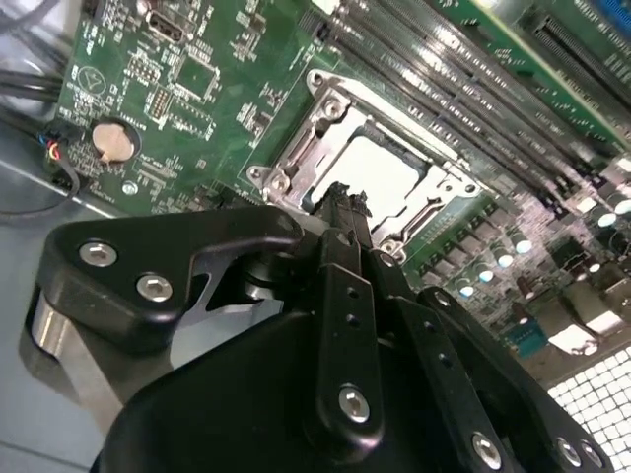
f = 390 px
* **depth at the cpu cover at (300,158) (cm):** 18.7
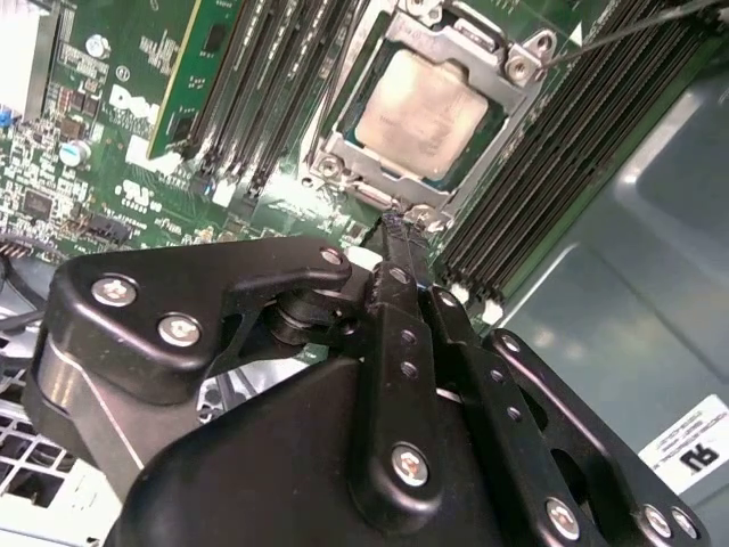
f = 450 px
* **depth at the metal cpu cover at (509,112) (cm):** 18.1
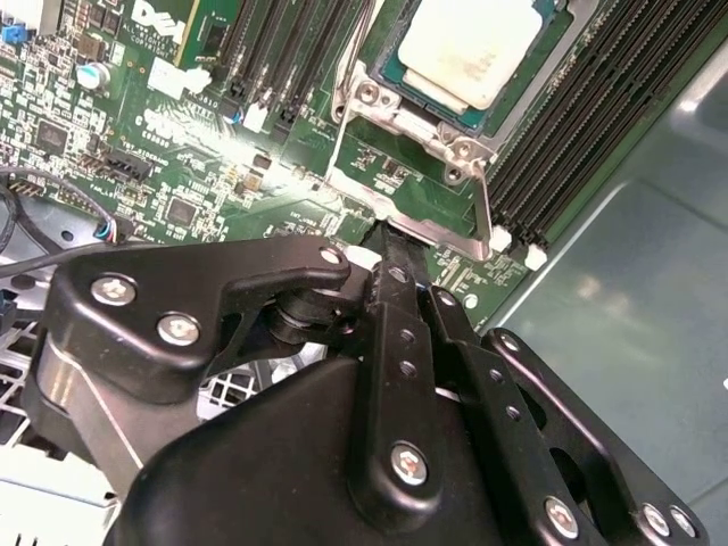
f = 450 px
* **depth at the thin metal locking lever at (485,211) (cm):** 19.5
